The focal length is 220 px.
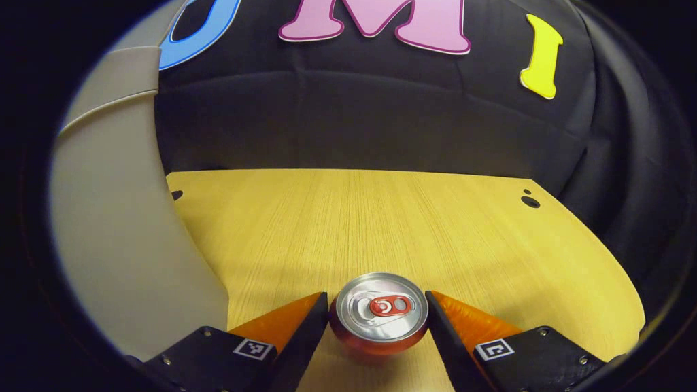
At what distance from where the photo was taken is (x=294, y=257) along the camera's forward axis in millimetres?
274

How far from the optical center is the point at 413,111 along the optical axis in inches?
15.45

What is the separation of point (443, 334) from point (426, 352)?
0.355ft

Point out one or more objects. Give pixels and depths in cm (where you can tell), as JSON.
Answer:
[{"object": "red pop can", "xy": [380, 313], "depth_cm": 11.0}, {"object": "grey garbage bin", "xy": [117, 225]}]

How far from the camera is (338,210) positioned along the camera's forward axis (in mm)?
368

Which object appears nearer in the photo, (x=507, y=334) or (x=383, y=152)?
(x=507, y=334)

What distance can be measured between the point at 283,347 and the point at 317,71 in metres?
0.432

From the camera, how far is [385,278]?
134mm

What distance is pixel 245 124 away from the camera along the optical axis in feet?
1.353

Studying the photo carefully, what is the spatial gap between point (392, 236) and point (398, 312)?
0.675 feet

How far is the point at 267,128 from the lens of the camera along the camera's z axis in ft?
1.386

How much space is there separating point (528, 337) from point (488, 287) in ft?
0.670

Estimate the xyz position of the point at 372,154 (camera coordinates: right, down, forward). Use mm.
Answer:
(53, -105, 472)

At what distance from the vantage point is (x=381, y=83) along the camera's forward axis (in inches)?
13.94

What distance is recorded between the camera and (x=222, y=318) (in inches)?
6.48

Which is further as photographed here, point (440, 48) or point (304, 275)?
point (440, 48)

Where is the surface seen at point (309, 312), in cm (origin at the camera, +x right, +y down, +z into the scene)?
(-2.7, 8.3, 11.7)

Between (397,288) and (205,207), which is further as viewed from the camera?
(205,207)
